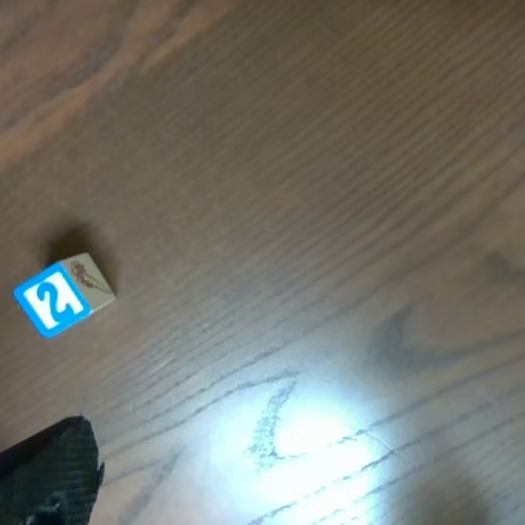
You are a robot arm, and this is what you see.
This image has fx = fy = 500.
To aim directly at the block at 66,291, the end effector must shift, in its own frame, down.
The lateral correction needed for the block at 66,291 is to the left.
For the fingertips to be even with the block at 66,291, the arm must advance 14.6 cm.
